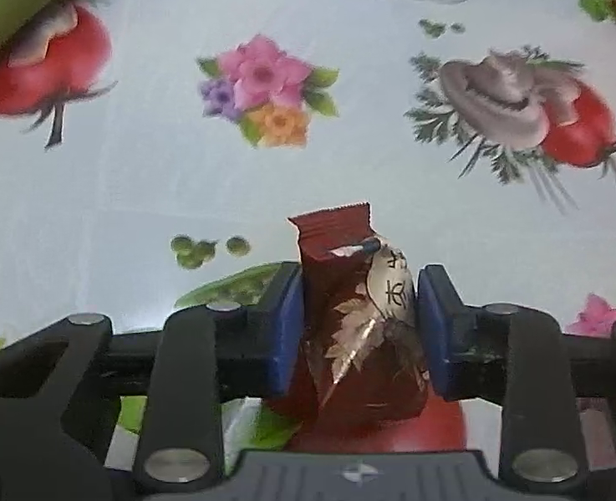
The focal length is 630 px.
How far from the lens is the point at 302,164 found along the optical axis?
243mm

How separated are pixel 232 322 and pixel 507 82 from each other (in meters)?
0.24

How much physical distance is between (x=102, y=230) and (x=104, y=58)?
78 mm

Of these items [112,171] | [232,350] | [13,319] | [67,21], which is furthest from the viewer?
[67,21]

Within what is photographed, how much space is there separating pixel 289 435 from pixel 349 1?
209 mm

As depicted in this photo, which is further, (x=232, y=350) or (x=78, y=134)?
(x=78, y=134)

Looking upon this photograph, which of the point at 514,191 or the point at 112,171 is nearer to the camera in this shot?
the point at 112,171

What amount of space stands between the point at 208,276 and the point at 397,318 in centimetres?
8.7

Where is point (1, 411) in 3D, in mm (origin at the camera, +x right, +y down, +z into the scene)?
(-38, 21, 70)

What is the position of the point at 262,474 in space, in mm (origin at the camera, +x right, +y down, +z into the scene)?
(-5, 24, 63)

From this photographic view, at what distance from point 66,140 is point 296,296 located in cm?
12.9

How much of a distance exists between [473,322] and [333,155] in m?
0.15

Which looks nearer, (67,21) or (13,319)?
(13,319)

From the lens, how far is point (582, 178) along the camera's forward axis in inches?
11.02

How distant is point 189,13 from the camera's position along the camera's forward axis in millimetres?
261

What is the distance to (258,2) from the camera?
0.902ft

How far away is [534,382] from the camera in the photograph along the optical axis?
0.08 m

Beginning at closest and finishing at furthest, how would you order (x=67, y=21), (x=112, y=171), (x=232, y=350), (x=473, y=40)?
(x=232, y=350) → (x=112, y=171) → (x=67, y=21) → (x=473, y=40)

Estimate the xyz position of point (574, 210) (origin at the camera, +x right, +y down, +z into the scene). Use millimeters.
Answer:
(122, -16, 270)

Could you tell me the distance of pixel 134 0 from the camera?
256 millimetres

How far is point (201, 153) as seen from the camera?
23.2cm

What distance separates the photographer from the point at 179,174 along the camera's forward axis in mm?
225

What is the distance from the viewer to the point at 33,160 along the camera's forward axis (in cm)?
21.0
